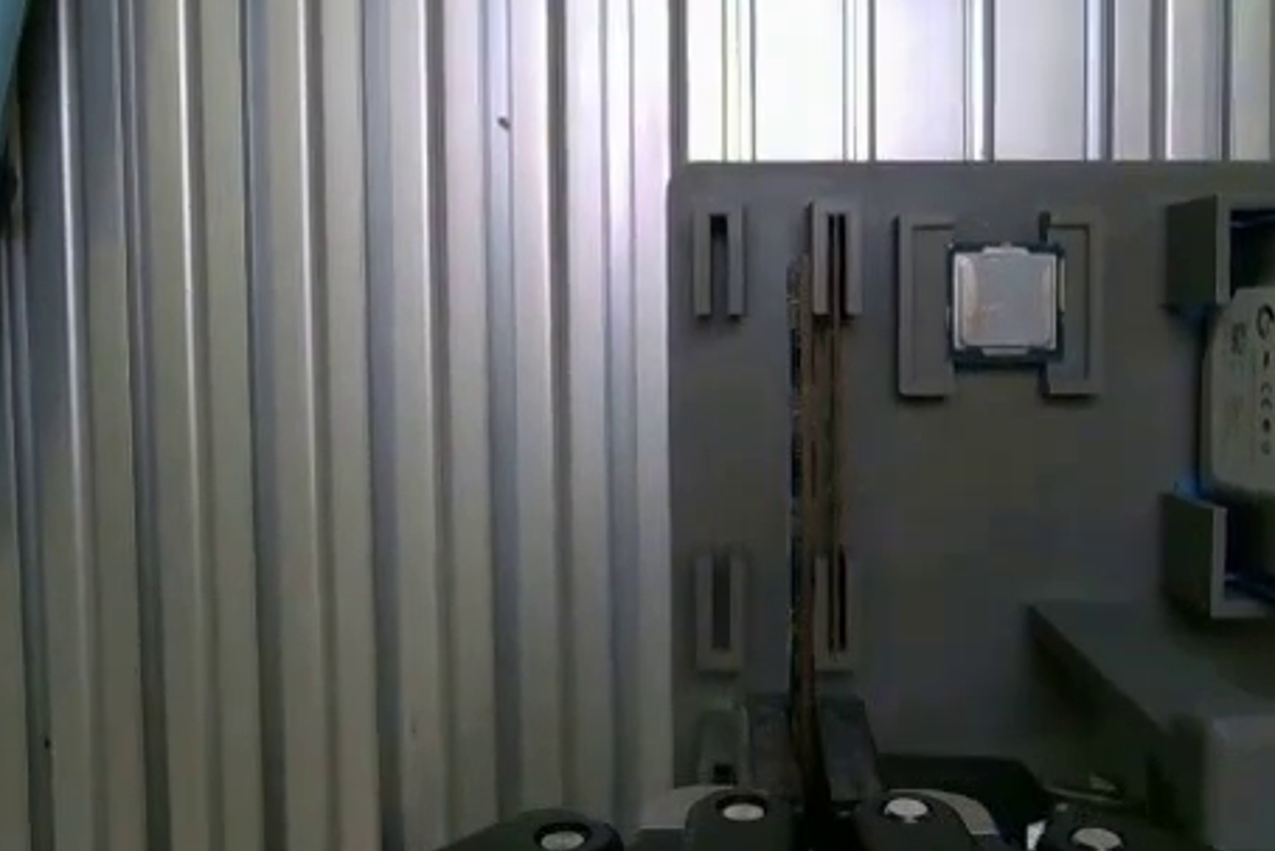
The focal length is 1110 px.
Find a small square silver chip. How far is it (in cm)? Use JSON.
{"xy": [1003, 287], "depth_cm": 34.4}
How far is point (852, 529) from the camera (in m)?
0.36
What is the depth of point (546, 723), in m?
0.37
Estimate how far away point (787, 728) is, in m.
0.15
